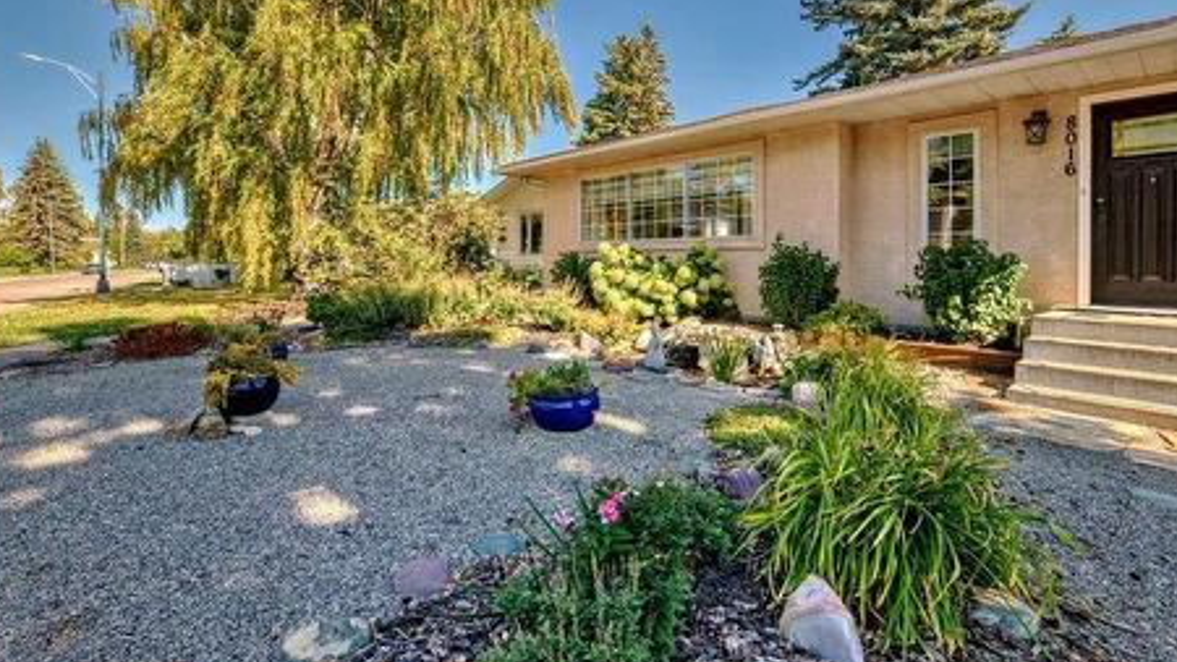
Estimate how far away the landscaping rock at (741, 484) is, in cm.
252.1
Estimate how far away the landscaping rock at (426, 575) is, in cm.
203.9
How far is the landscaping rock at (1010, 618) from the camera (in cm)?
178.9
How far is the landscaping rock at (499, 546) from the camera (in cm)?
226.4
